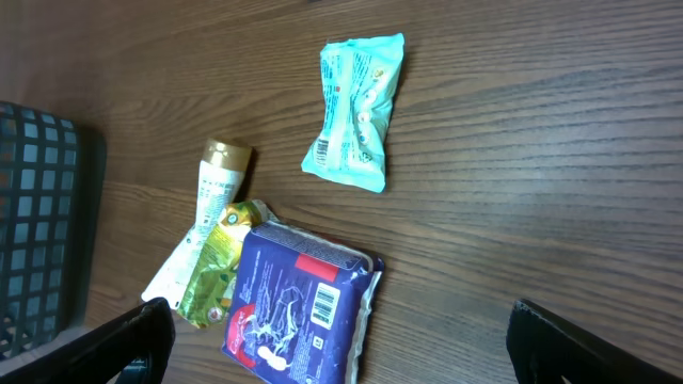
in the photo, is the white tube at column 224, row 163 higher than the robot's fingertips Yes.
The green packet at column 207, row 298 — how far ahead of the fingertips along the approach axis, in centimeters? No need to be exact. 19 centimeters in the pointing direction.
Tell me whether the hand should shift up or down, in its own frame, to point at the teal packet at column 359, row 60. The gripper should go up.
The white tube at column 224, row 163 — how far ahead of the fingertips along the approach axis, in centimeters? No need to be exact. 26 centimeters in the pointing direction.
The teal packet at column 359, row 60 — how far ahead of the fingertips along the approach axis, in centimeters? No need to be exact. 24 centimeters in the pointing direction.
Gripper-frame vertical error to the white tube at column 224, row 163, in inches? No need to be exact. It's 2 inches down in the gripper's frame.
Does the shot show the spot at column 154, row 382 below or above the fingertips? The spot at column 154, row 382 appears below the fingertips in the shot.
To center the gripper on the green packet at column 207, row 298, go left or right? Should be left.
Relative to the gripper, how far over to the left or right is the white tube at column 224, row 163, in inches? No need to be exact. That's 5 inches left.
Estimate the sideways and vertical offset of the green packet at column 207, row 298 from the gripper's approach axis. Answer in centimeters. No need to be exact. It's 13 centimeters left and 17 centimeters down.
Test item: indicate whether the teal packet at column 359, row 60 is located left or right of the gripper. Right, no doubt.
